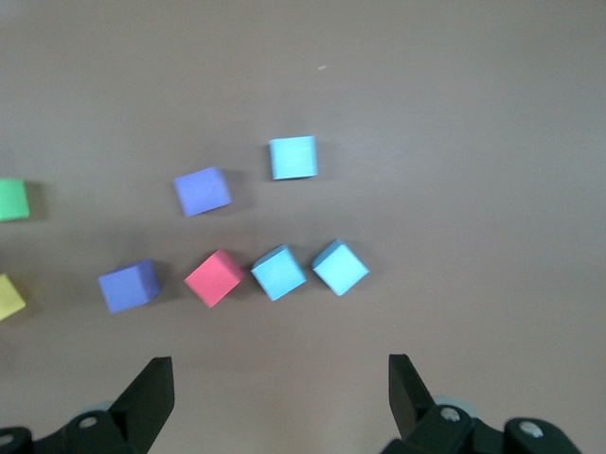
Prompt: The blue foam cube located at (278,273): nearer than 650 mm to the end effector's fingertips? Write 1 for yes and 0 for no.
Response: 1

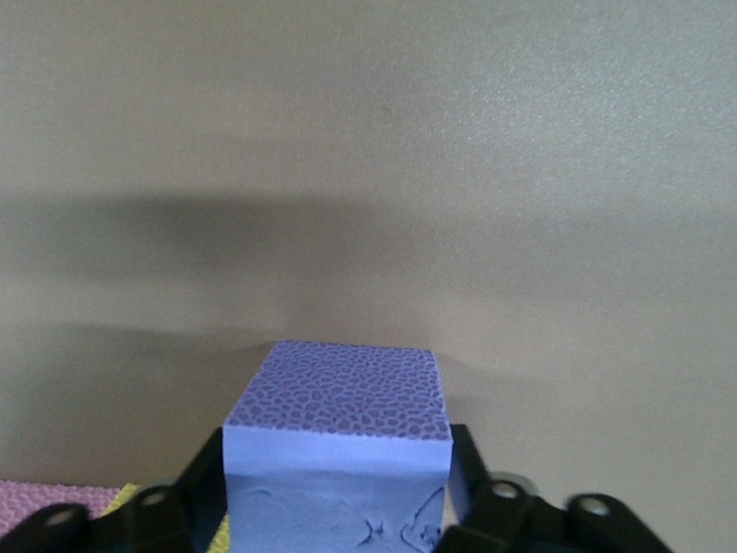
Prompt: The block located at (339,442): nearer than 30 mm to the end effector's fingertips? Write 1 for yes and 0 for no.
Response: 0

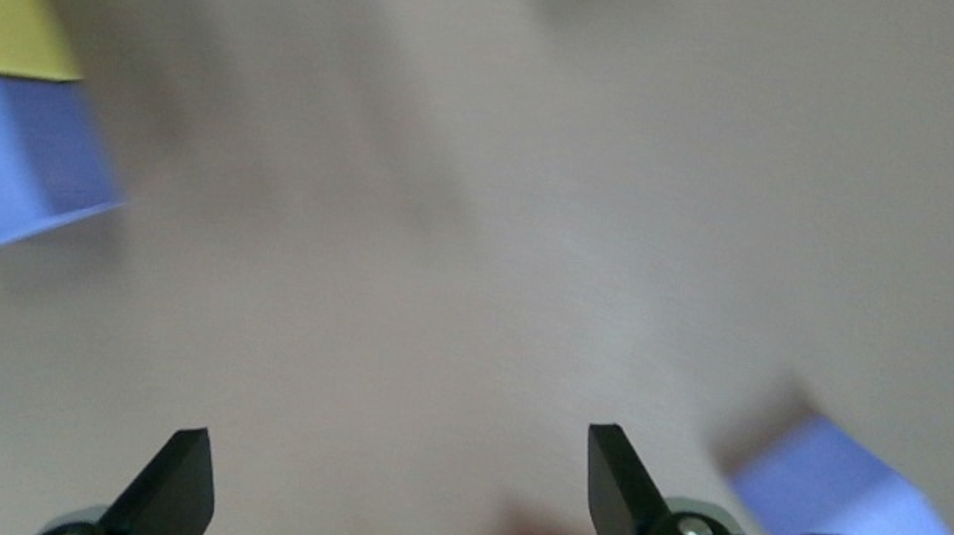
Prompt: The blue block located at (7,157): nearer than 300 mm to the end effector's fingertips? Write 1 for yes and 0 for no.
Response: 1

